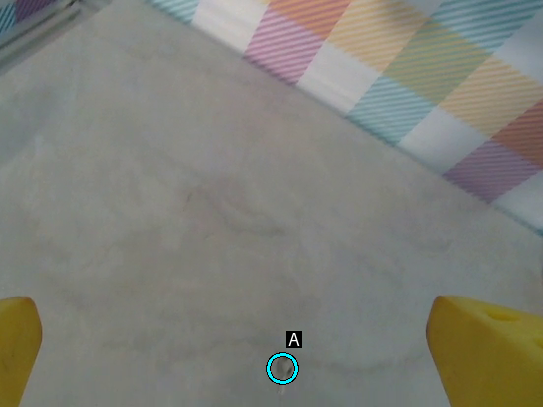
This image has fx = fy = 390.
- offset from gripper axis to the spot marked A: right by 4 cm, down by 21 cm
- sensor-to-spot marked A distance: 32 cm
